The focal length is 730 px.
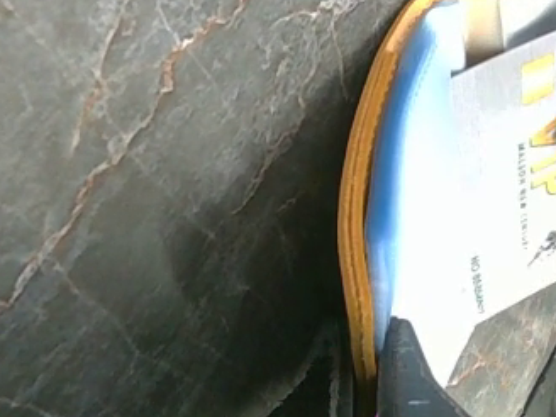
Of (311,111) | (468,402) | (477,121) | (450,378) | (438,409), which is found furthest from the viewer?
(468,402)

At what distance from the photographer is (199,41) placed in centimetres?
10.2

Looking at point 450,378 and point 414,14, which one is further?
point 450,378

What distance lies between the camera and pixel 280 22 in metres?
0.114

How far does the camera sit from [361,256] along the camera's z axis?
0.127m

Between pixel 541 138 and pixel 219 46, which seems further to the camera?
pixel 541 138

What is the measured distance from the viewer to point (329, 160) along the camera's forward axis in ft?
0.443

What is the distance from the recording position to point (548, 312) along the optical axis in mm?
306

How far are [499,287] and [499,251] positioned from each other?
0.013 metres

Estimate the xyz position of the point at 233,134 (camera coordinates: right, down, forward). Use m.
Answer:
(-0.006, -0.011, 0.112)

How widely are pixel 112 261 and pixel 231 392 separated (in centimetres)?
4.0

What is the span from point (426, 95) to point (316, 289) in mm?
44

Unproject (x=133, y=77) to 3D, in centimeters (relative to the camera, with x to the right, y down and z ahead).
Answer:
(-1.7, -1.6, 9.4)

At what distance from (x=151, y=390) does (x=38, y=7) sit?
5.7 cm

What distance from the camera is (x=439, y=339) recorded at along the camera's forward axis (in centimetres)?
17.8

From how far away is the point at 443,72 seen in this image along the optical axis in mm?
148

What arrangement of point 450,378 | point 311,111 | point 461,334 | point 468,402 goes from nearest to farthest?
point 311,111
point 461,334
point 450,378
point 468,402

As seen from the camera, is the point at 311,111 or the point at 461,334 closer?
the point at 311,111

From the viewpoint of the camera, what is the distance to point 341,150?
0.137 meters

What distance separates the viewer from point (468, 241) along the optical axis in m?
0.177

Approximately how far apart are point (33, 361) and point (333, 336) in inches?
2.01

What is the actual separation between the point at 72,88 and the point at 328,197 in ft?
0.199

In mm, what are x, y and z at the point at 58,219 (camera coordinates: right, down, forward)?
(-25, 1, 90)
